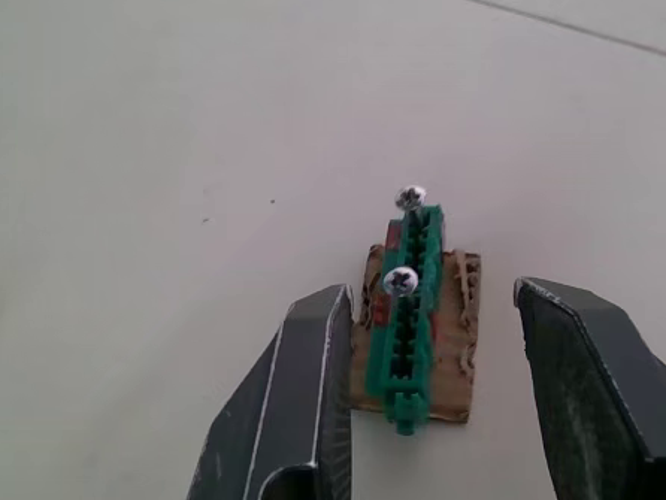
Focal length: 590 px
The spot at column 427, row 238 — depth?
Options: 63 mm | 33 mm | 123 mm
123 mm
how far away is the green screw holder at column 408, row 323 from the spot at column 344, row 255
Options: 84 mm | 34 mm | 131 mm | 54 mm
34 mm
Give the depth of the green screw holder at column 408, row 323 relative to the camera.
Options: 116 mm | 173 mm
116 mm
Guess how far the spot at column 369, row 415 is from the lens.
Options: 324 mm | 123 mm | 199 mm
123 mm
Of the spot at column 336, row 382 and the spot at column 483, row 329, which one is farther from the camera?
Options: the spot at column 483, row 329 | the spot at column 336, row 382
the spot at column 483, row 329
Tell me which of the spot at column 444, row 320 and the spot at column 329, row 420 is more distant from the lens.
Options: the spot at column 329, row 420 | the spot at column 444, row 320
the spot at column 444, row 320
Measure the straight-line distance from the spot at column 329, row 420 to the spot at column 427, row 238.
Options: 31 mm | 136 mm | 65 mm | 286 mm
65 mm
For this image, determine the depth of the spot at column 344, row 255.
Options: 305 mm | 442 mm | 146 mm | 211 mm
146 mm
